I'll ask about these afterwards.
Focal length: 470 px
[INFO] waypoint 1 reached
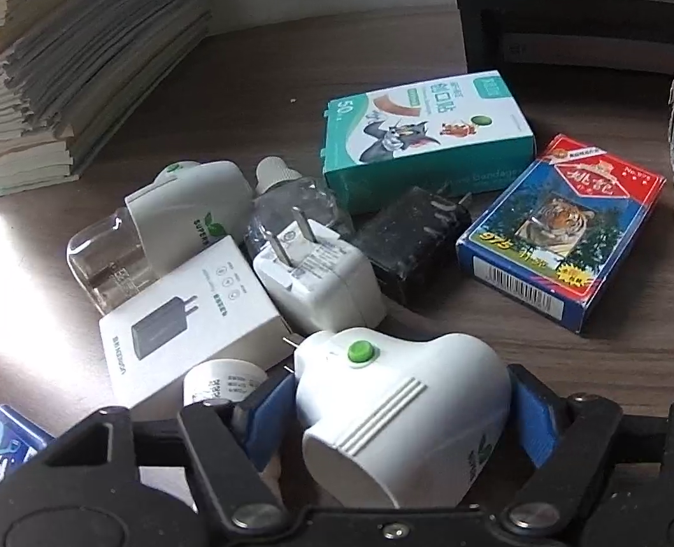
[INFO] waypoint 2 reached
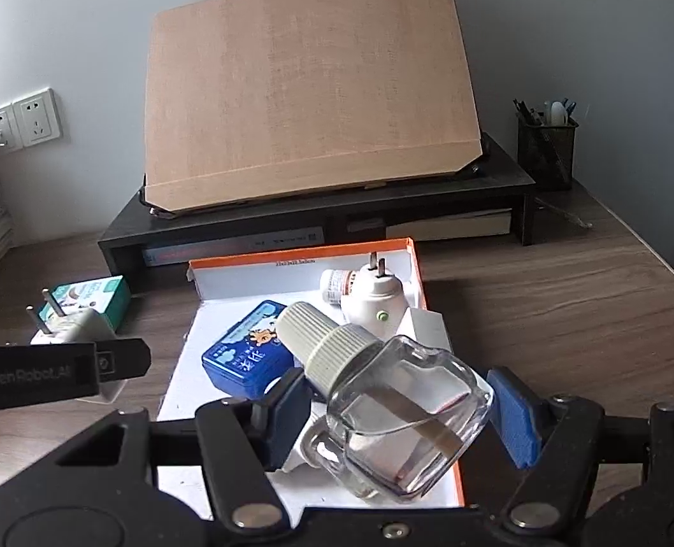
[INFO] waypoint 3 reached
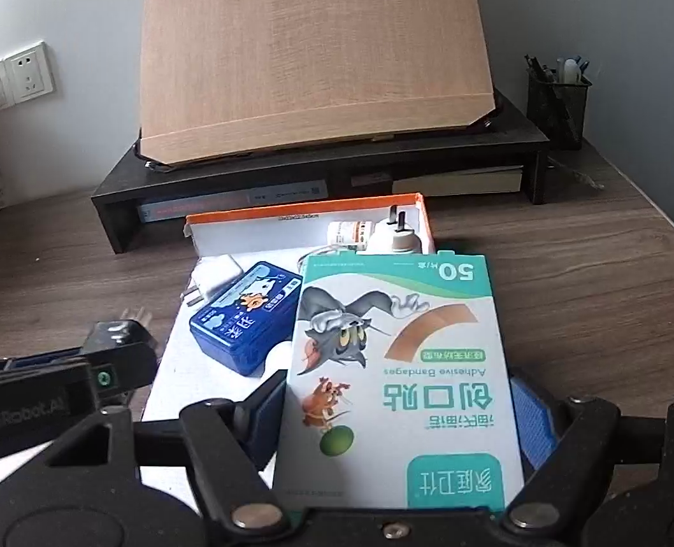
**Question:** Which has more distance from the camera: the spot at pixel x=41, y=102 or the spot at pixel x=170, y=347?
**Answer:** Farther: the spot at pixel x=41, y=102

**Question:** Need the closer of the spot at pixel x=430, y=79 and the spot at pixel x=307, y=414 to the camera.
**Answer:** The spot at pixel x=307, y=414, I think.

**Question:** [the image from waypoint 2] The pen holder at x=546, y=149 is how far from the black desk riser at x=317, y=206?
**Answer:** Just about 335 mm.

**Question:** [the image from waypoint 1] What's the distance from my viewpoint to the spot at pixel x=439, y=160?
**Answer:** Looks like 208 mm.

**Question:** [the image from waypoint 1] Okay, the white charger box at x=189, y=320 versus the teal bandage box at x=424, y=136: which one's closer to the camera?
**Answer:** The white charger box sits closer.

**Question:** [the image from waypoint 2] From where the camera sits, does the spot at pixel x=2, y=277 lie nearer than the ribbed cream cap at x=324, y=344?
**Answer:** Nope.

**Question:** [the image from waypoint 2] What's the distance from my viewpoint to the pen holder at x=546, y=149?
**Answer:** Approximately 586 mm.

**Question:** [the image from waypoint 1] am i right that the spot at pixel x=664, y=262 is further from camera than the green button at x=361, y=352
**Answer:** Yep.

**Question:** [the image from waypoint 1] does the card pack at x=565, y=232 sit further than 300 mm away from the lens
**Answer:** Nope.

